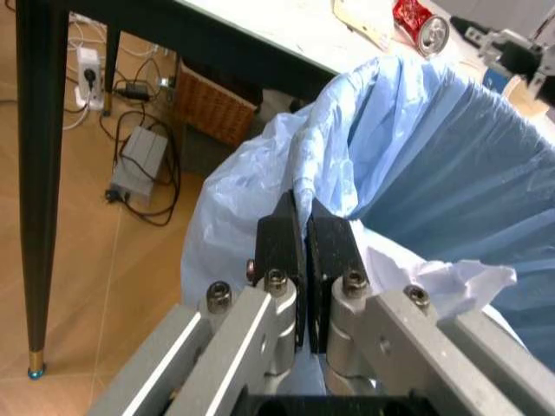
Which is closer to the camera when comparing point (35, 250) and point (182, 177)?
point (35, 250)

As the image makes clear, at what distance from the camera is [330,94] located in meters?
0.17

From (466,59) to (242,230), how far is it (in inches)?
30.03

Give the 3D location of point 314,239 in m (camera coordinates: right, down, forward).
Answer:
(0.015, 0.008, 0.108)

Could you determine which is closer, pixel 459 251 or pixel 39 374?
pixel 459 251

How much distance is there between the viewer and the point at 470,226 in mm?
229

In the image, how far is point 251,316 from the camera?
2.95 inches

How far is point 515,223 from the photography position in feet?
0.70

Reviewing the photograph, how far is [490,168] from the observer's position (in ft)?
0.70

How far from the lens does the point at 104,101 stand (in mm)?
1124

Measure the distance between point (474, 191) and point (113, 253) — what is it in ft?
3.14

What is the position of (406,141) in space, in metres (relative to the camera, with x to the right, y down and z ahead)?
(0.102, -0.040, 0.215)

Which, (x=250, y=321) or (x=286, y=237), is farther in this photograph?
(x=286, y=237)

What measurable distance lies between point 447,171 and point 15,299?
0.98 m

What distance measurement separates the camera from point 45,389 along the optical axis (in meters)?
0.67

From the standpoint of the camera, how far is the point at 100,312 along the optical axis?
79.5cm

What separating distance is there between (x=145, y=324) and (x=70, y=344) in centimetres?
18.2

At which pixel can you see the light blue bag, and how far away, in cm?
(417, 147), 22.1 cm
